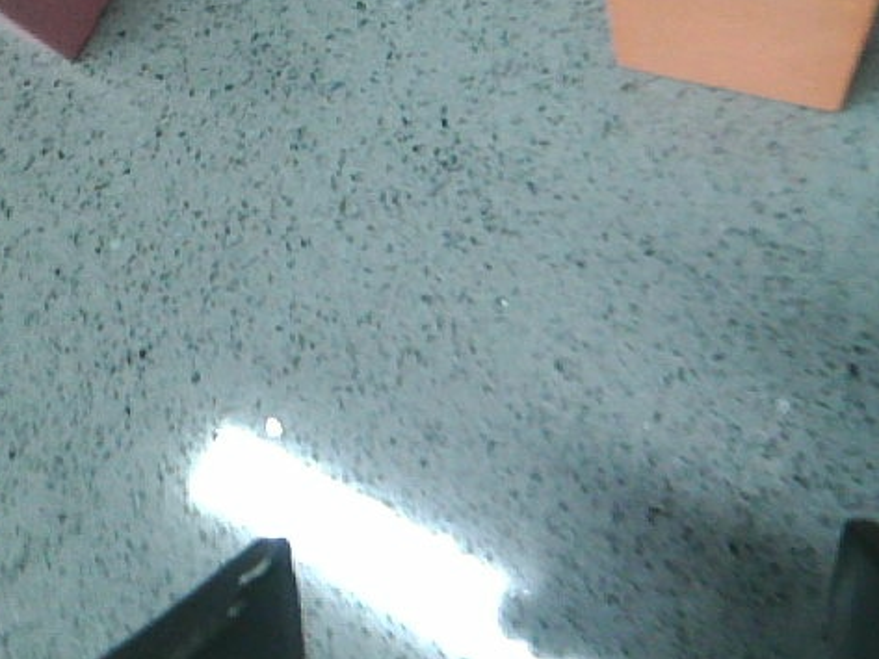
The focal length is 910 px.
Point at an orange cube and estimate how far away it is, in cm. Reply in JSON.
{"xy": [757, 8], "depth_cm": 20.9}
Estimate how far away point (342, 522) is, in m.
0.25
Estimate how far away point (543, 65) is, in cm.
26.1
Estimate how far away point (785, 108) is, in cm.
25.0
